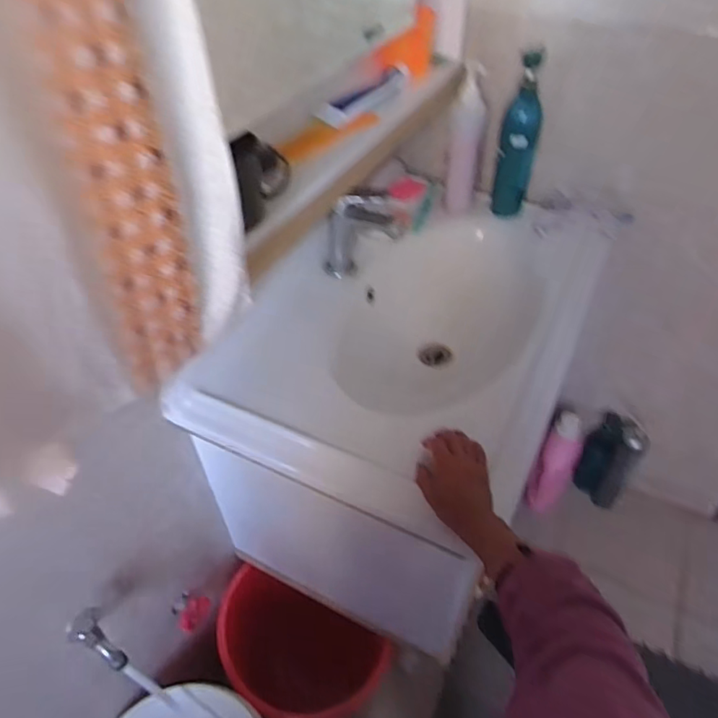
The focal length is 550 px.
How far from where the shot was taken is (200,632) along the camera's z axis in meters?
1.007

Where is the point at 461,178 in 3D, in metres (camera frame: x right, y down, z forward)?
(0.202, -0.354, 1.069)

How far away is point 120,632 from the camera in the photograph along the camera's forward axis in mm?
880

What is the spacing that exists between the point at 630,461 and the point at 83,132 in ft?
4.883

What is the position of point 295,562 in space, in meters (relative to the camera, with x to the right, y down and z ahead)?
(-0.118, 0.376, 1.008)

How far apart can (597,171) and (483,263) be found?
10.29 inches

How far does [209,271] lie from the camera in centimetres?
44.1

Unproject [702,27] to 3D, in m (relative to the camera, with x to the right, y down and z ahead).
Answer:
(0.551, -0.532, 0.874)

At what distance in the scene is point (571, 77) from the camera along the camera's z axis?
3.435ft

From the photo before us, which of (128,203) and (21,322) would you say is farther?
(128,203)

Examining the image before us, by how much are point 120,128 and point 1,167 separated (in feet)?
0.251

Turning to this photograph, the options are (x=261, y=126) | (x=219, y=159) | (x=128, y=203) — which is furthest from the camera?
(x=261, y=126)

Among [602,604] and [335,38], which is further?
[335,38]

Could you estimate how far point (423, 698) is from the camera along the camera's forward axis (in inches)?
47.25

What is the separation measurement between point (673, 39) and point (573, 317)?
502 mm

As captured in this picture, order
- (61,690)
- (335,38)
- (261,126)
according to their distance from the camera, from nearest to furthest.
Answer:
(61,690) < (335,38) < (261,126)

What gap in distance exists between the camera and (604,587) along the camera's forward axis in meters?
1.456

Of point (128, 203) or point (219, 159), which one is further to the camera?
point (219, 159)

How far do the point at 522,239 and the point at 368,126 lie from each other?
0.396 m

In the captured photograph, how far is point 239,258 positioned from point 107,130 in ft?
0.506

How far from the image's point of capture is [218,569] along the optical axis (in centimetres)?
105.3

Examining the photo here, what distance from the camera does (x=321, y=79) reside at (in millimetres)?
1157

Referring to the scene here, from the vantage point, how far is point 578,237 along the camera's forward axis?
1015 millimetres
